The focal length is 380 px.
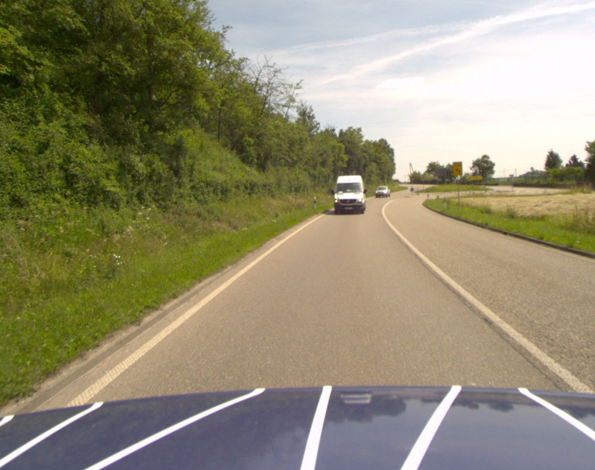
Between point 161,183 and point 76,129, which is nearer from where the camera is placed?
point 76,129

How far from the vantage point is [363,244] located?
11894 millimetres

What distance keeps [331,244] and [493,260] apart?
16.0 feet

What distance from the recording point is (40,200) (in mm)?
8825

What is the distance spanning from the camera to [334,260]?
9372 millimetres

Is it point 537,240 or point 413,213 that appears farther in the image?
point 413,213

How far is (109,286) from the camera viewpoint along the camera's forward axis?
25.2 ft

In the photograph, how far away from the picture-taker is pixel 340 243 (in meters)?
12.2

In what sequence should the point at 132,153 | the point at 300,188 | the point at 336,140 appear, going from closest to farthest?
1. the point at 132,153
2. the point at 300,188
3. the point at 336,140

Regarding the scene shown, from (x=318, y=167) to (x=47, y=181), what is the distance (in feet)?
129

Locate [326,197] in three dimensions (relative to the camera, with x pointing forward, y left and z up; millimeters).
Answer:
(45445, -3677, 4615)

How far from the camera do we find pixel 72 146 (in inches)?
398

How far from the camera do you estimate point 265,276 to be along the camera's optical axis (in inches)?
308

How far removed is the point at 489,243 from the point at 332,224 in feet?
28.8

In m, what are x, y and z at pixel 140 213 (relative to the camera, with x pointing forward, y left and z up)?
(10.87, 4.24, 0.64)

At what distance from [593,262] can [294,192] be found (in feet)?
91.8

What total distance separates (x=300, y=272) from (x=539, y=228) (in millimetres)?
10472

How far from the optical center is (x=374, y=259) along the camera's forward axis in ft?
30.6

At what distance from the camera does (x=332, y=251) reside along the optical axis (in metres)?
10.7

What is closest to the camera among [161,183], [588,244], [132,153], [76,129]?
[588,244]

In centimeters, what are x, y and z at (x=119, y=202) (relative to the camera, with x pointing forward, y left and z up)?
(1132, 504, 99)

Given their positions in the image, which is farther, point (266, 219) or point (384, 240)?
point (266, 219)

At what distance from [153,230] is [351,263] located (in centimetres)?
610
